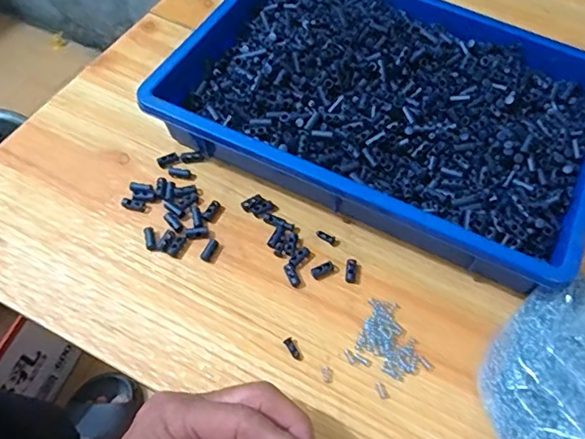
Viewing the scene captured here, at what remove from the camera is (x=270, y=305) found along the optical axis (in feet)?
1.309

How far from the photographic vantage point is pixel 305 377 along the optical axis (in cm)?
36.6

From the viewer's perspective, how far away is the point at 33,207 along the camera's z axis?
0.453 meters

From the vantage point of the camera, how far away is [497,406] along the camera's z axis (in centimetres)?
32.3

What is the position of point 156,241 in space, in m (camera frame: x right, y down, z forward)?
(-0.108, 0.019, 0.423)

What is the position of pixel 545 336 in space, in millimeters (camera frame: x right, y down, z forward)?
(177, 82, 340)

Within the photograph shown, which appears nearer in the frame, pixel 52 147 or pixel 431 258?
pixel 431 258

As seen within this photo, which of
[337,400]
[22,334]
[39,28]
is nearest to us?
[337,400]

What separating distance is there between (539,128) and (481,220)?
111 millimetres

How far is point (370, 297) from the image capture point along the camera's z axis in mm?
396

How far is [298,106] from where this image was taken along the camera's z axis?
438mm

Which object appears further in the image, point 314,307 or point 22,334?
point 22,334

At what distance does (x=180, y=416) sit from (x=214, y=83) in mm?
291

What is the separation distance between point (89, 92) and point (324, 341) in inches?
13.20

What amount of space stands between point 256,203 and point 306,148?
0.209 ft

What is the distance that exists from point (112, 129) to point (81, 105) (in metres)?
0.042

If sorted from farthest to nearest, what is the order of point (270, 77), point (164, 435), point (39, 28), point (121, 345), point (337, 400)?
point (39, 28)
point (270, 77)
point (121, 345)
point (337, 400)
point (164, 435)

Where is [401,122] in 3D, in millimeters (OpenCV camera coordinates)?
(95, -81, 433)

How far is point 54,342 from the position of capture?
32.50 inches

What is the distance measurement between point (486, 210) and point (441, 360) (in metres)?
0.119

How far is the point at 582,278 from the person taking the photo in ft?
1.252

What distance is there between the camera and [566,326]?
0.342 metres

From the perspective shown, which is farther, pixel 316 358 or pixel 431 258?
pixel 431 258
